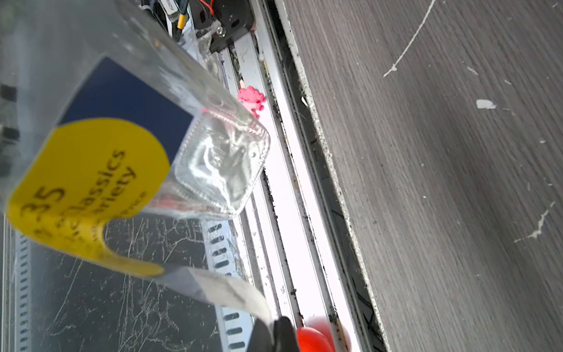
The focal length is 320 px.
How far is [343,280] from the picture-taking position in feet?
0.848

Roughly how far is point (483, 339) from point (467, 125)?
0.128 meters

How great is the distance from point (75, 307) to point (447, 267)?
43.7 centimetres

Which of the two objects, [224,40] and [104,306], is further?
[104,306]

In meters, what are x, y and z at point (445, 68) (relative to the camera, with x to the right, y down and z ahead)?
(0.120, -0.075, 0.230)

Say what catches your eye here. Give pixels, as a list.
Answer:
- label (90, 183)

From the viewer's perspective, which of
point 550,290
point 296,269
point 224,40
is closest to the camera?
point 550,290

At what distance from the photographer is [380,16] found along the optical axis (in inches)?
10.10

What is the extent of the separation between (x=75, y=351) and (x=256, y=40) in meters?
0.415

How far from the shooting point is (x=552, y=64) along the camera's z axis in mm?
200

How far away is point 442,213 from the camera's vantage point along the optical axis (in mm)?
224

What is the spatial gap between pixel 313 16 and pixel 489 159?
18.5 centimetres

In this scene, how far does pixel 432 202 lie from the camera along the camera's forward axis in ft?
0.747

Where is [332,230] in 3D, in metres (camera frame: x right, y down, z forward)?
(0.042, 0.040, 0.267)

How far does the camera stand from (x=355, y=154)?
0.258 meters

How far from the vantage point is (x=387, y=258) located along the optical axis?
0.240m

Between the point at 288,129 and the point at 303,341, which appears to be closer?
the point at 303,341

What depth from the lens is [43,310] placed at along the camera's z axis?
0.450 m
